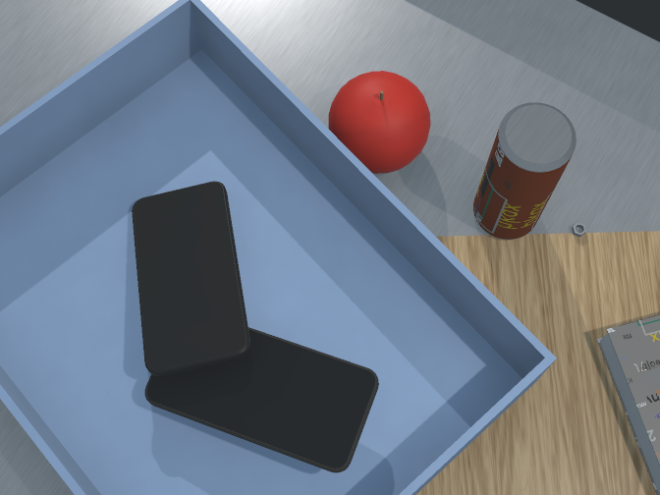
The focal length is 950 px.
The camera depth at the can located at [523, 169] is 643 mm.
The camera depth at the phone located at [277, 400] is 678 mm.
The camera depth at the point at [67, 0] is 846 mm.
The camera depth at the point at [192, 114] is 801 mm.
The camera depth at the point at [186, 144] is 791 mm.
